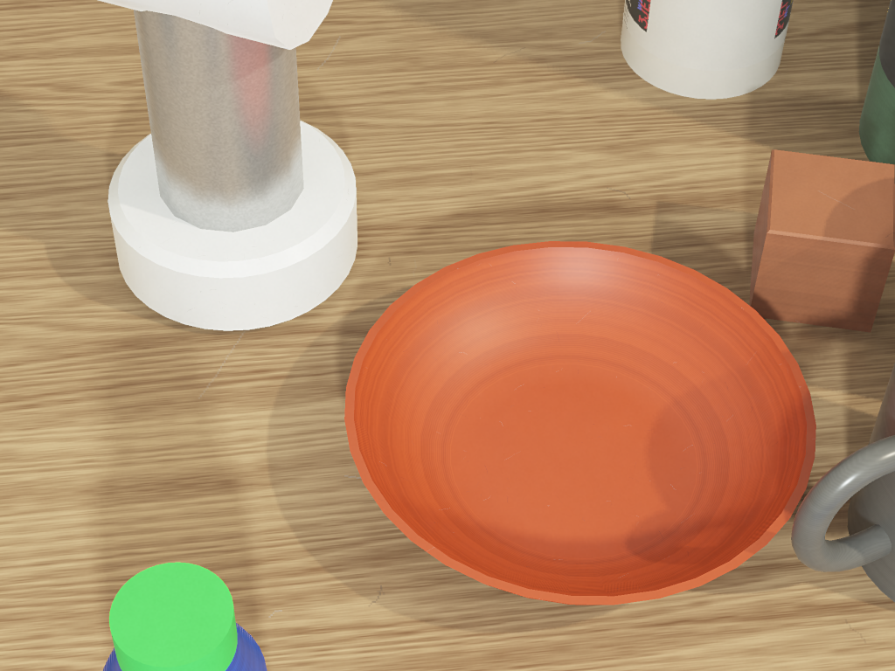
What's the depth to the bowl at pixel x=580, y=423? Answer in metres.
0.586 m or so.
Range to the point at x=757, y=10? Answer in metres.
Its depth is about 0.679 m.
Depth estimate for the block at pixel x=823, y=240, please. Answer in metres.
Roughly 0.592 m from the viewpoint.
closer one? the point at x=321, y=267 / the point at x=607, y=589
The point at x=607, y=589 is nearer.
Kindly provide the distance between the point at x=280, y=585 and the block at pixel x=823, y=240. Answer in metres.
Roughly 0.220 m in a straight line.
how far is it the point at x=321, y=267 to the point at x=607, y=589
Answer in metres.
roughly 0.162 m
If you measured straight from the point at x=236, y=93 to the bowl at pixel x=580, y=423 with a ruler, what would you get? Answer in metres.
I'd say 0.161 m.
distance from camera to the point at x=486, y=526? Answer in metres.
Roughly 0.555 m from the viewpoint.
